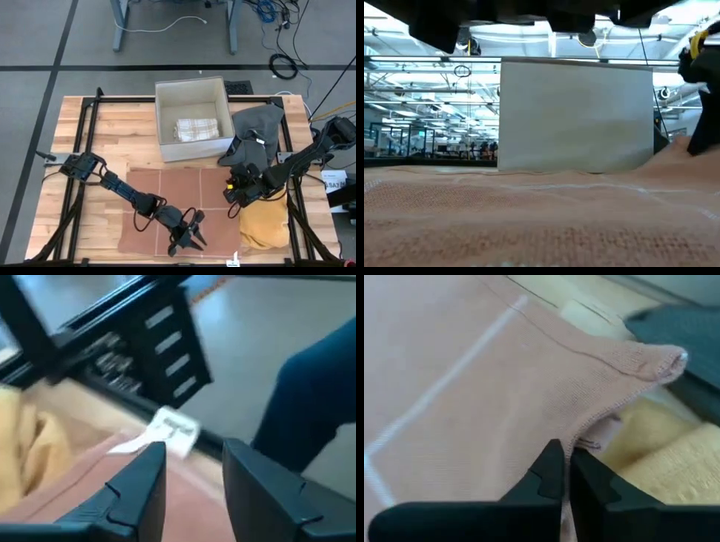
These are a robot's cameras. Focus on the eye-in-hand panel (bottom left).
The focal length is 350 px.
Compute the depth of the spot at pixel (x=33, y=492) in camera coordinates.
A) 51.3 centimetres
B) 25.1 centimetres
B)
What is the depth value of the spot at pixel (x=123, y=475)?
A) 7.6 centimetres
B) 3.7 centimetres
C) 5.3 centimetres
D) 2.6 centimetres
A)
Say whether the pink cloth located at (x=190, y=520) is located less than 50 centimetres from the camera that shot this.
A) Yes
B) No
A)
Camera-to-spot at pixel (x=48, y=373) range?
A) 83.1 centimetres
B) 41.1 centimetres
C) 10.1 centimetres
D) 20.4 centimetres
B)
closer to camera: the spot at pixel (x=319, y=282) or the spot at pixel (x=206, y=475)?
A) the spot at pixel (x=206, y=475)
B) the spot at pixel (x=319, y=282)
A)
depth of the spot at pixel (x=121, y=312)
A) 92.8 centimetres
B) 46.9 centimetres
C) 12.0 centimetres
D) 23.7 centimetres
B)
